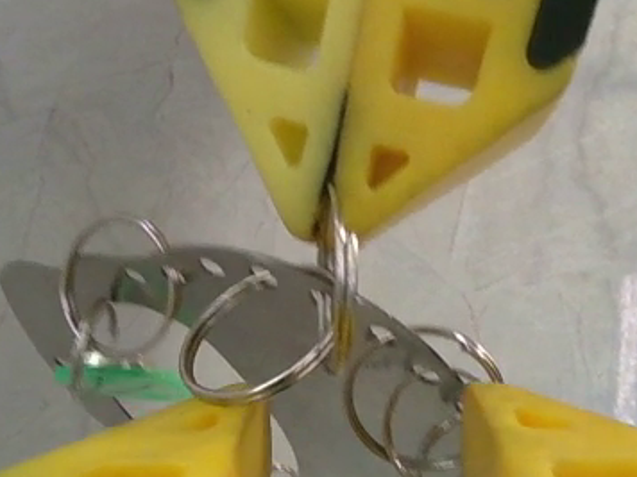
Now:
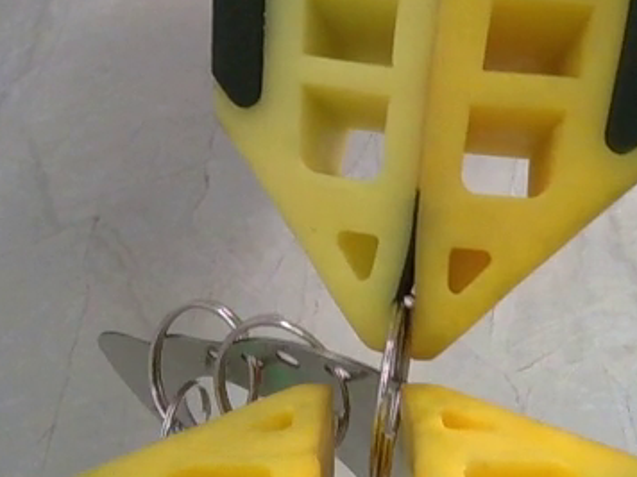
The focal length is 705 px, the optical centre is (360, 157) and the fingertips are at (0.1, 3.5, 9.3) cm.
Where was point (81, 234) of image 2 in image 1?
[36, 126]
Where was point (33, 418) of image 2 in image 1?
out of view
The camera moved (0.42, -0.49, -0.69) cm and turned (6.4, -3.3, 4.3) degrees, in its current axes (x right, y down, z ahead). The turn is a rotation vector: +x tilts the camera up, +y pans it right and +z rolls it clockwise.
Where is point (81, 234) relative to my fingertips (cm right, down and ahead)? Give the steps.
Match in image 1: (36, 126)
Lens distortion: small
Without the rotation = (36, 126) rotated by (-6.4, 3.3, -4.3) degrees = (85, 227)
Parallax in y = 227 - 234 = -7 px, too small to triangulate
Estimated depth ~ 32.3 cm
Right of the camera = (x - centre x) * depth / focal length = (81 - 360) * 32.3 / 705 = -12.8 cm
Down from the camera = (y - centre y) * depth / focal length = (234 - 157) * 32.3 / 705 = 3.5 cm
Offset = (right, down, depth) - fingertips = (-12.8, 3.5, 32.3) - (0.1, 3.5, 9.3) = (-12.9, 0.0, 23.0) cm
Between the fingers? no
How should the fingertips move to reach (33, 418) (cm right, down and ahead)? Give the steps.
Match in image 1: out of view, so can't triangulate
Estimated depth ~ 27.1 cm
Right of the camera ~ -12.7 cm
Down from the camera ~ 10.2 cm
Offset = (right, down, depth) - fingertips = (-12.7, 10.2, 27.1) - (0.1, 3.5, 9.3) = (-12.8, 6.7, 17.8) cm
Between the fingers? no
